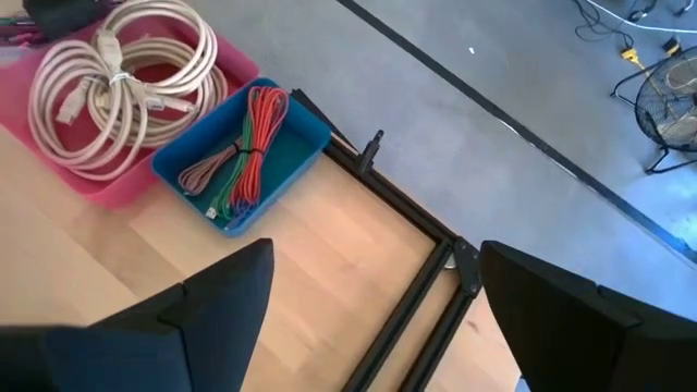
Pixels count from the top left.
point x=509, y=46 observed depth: 201 cm.
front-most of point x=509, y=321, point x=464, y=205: Point x=509, y=321.
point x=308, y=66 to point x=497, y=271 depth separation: 152 cm.
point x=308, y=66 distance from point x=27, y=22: 124 cm.
